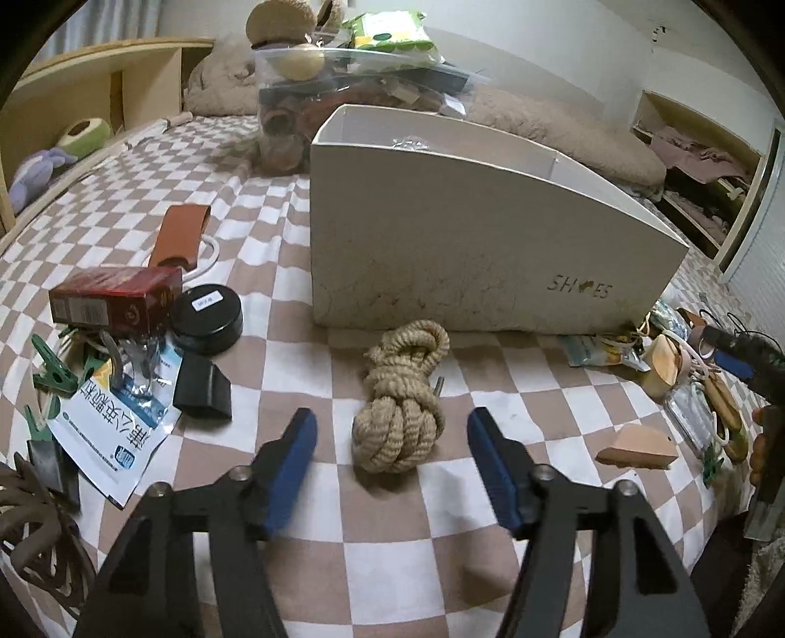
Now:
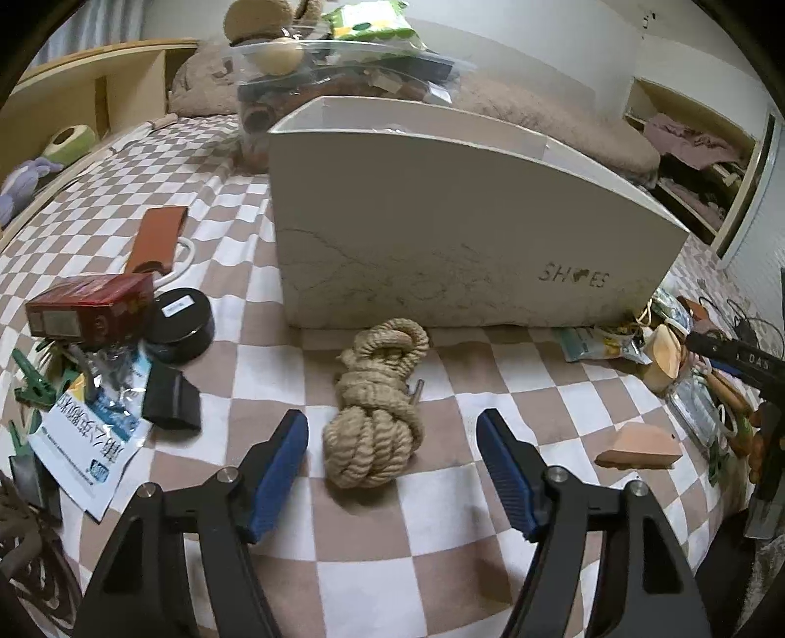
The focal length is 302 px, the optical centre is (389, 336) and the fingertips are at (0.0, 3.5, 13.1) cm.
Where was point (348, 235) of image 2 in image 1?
[378, 242]
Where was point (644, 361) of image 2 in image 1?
[643, 369]
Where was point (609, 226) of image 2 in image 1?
[612, 241]
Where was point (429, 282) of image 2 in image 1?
[447, 288]
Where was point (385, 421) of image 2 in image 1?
[414, 410]
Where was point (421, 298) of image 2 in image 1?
[439, 303]
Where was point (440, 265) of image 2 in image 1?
[458, 273]
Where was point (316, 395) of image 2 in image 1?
[342, 390]
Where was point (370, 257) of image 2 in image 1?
[396, 263]
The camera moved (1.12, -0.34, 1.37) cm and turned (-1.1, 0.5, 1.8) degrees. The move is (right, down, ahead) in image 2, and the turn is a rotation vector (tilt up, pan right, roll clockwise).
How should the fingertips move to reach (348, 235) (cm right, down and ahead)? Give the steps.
In image 1: (378, 242)
Lens distortion: too large to triangulate
Estimated depth ≈ 13.6 cm
Right of the camera ≈ -2.0 cm
Down from the camera ≈ -4.7 cm
From the fingertips = (right, down, depth) - fingertips = (-2.0, -4.7, 13.6) - (0.0, 3.5, 13.1) = (-2.0, -8.2, 0.5) cm
Is that point where the fingertips would close? no
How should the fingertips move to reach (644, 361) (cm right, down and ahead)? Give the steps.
In image 1: (643, 369)
Lens distortion: too large to triangulate
Estimated depth ≈ 18.7 cm
Right of the camera ≈ 21.6 cm
Down from the camera ≈ 2.2 cm
From the fingertips = (right, down, depth) - fingertips = (21.6, 2.2, 18.7) - (0.0, 3.5, 13.1) = (21.6, -1.3, 5.6) cm
Is that point where the fingertips would close? no
